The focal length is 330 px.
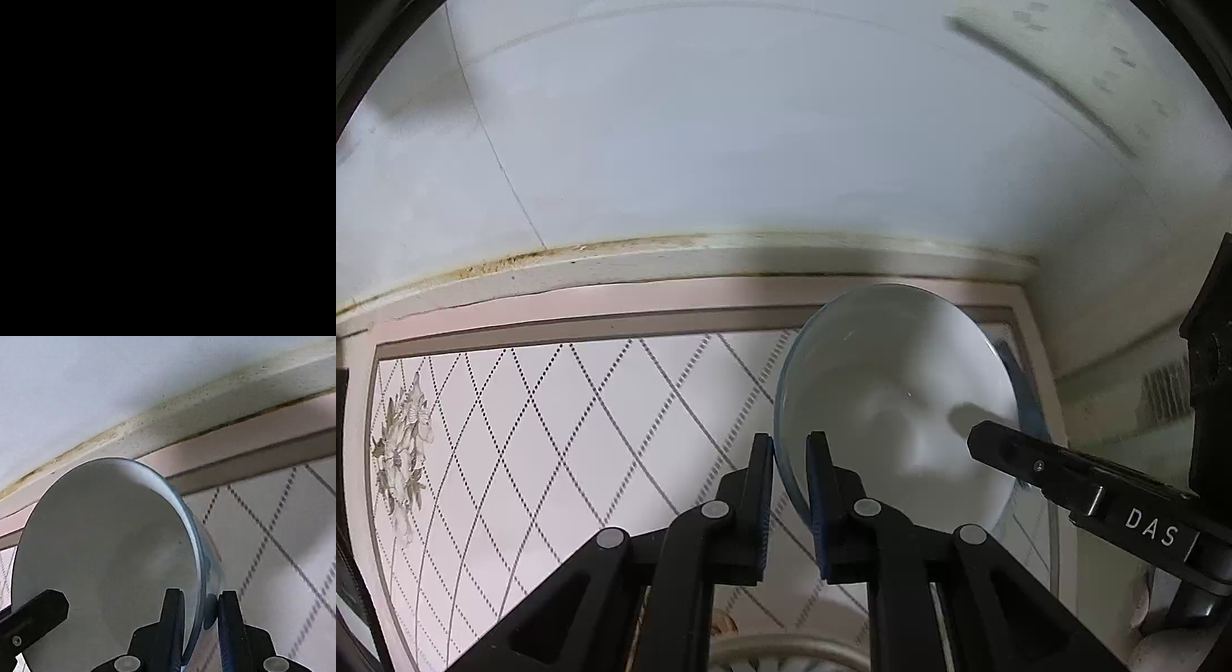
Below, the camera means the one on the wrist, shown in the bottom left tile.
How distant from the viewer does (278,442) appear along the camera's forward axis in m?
0.251

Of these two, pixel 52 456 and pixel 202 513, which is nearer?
pixel 202 513

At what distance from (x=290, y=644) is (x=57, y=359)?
0.272 metres

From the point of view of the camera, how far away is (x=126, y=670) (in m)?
0.072

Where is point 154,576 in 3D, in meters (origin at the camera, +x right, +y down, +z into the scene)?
(-0.007, 0.037, 0.168)

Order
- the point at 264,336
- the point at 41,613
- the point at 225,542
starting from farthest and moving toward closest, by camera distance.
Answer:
the point at 225,542, the point at 264,336, the point at 41,613

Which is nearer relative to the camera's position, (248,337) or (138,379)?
(248,337)

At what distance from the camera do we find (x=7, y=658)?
0.130 m

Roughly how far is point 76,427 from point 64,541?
0.624 feet

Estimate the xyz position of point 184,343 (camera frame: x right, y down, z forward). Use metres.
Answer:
(0.010, -0.120, 0.227)

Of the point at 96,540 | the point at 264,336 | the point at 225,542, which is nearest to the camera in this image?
the point at 96,540

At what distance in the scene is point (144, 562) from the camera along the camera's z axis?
0.556 feet

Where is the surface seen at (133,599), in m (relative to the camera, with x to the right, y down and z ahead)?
(-0.019, 0.050, 0.170)

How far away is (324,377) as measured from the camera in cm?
23.0

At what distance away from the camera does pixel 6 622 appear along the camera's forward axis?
5.27 inches

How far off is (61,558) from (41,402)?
0.176 meters

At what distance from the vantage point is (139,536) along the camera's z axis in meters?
0.167

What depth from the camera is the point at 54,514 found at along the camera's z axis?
0.158 metres

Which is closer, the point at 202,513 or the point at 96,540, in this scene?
the point at 96,540

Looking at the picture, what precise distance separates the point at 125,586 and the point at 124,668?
0.099 meters

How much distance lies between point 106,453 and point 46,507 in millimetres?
196

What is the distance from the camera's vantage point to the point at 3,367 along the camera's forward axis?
0.227 m

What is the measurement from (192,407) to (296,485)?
0.109 meters
